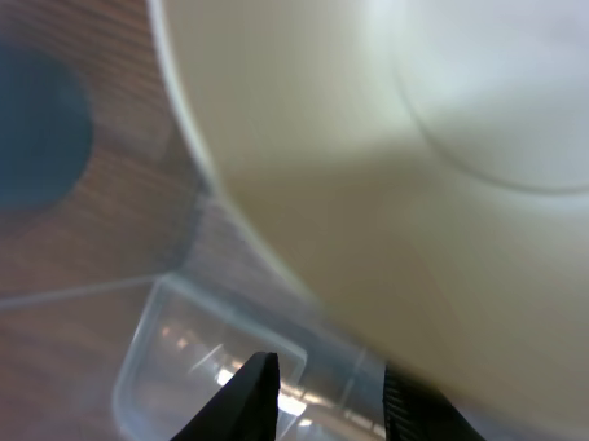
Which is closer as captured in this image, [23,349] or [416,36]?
[416,36]

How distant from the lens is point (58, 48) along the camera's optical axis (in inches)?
7.86

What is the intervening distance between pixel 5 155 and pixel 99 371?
0.377 feet

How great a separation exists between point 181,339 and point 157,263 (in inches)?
1.41

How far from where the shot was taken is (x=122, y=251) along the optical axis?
19.7 centimetres

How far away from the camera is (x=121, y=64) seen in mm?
190

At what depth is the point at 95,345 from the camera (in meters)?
0.21

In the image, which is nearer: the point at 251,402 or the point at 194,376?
the point at 251,402

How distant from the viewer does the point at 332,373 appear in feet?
0.55

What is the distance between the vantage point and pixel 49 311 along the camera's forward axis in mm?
213

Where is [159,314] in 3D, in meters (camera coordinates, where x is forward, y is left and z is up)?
(0.193, 0.060, -0.043)

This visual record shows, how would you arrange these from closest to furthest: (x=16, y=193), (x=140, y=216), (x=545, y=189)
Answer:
(x=545, y=189)
(x=140, y=216)
(x=16, y=193)

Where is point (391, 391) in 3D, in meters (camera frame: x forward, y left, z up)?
(0.081, -0.019, -0.034)

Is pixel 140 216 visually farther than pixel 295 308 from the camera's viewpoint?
Yes

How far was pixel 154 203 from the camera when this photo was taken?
0.621ft

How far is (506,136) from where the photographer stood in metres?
0.13

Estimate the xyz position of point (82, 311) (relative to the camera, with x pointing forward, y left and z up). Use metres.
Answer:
(0.207, 0.101, -0.043)

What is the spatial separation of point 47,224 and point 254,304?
0.11 metres

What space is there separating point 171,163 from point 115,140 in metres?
0.03

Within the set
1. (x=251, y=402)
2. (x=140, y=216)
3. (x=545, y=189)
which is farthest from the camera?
(x=140, y=216)

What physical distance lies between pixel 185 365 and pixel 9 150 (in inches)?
5.34

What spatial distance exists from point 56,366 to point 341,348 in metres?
0.15

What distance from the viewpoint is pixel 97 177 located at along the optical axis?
0.20 metres
